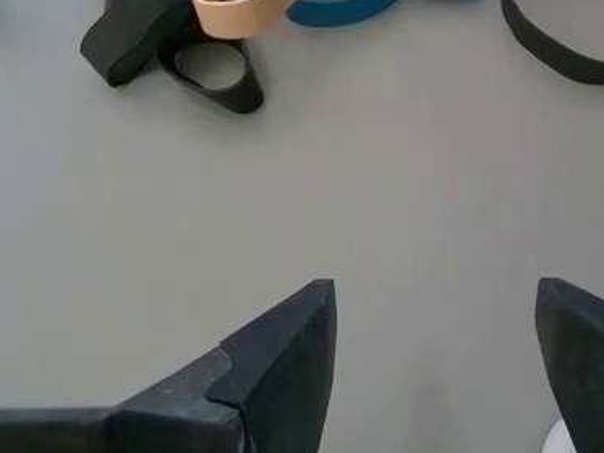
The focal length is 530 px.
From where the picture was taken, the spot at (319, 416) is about 9.3 cm away.
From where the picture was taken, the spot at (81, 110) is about 24.3 cm away.
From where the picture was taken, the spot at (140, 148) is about 23.0 cm away.
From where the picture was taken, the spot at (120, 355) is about 19.6 cm away.
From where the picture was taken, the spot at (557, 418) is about 16.0 cm away.
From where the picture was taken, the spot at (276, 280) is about 19.6 cm away.
